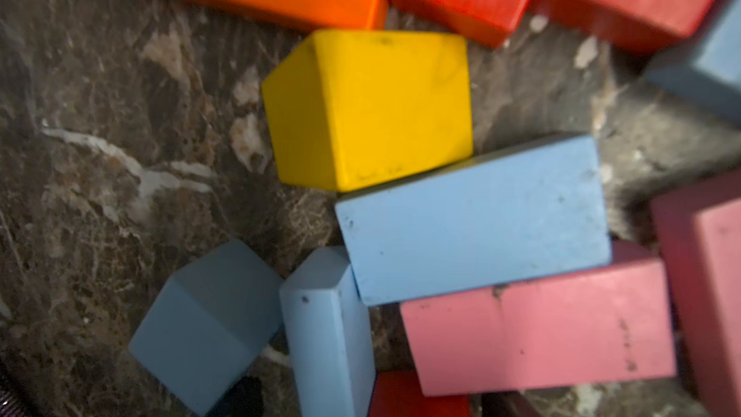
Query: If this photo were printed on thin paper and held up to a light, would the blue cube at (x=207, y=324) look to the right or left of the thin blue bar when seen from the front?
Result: left
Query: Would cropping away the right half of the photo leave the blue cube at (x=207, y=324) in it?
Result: yes
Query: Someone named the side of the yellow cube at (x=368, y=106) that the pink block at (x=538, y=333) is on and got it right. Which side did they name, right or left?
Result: right
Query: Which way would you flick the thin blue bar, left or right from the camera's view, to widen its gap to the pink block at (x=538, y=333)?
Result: left
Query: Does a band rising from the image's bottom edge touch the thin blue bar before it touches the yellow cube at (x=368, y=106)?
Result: yes
